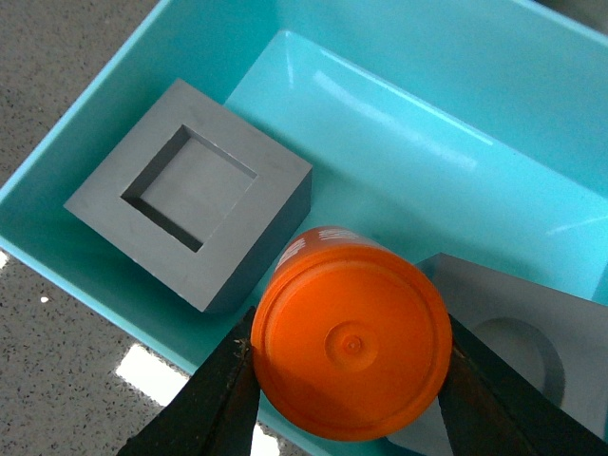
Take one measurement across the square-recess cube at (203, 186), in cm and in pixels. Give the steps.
Actual span: about 8.7 cm
Edges: (143, 266), (250, 126)
Span in the image = sqrt((250 - 143)^2 + (266 - 126)^2) = 176 px
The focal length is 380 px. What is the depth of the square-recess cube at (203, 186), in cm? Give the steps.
Depth = focal length * actual span / span in the image = 380 * 8.7 / 176 = 18.8 cm
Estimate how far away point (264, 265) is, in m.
0.235
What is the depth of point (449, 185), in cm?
26.9
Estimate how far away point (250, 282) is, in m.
0.227
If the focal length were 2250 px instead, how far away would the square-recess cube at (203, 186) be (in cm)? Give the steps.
Depth = focal length * actual span / span in the image = 2250 * 8.7 / 176 = 111.2 cm
